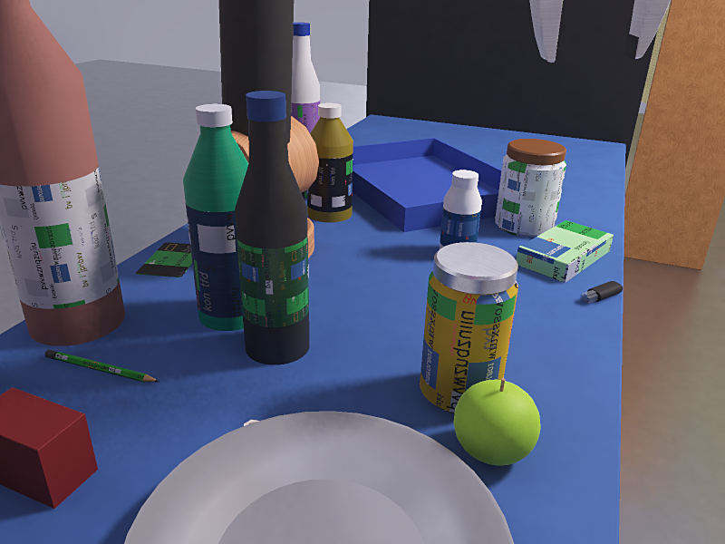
Q1. Is the gap between the camera and the surface at <290, 384> smaller than 35 centimeters? Return a boolean.
A1. false

Q2. Distance from the jar at <467, 320> to the plug at <602, 292>? [centimetres] Answer in a sentence.
A2. The actual distance between the plug at <602, 292> and the jar at <467, 320> is close to 28.0 centimeters.

Q3. Between the pencil at <99, 366> and the plug at <602, 292>, which is nearer the lens? Answer in a sentence.
A3. Weighing the plug at <602, 292> against the pencil at <99, 366> for camera distance, the nearer is the pencil.

Q4. How far away from the viewer does the surface at <698, 26> sit? [centimetres] Answer in a sentence.
A4. The z-distance from the camera to the surface at <698, 26> is 194.5 centimeters.

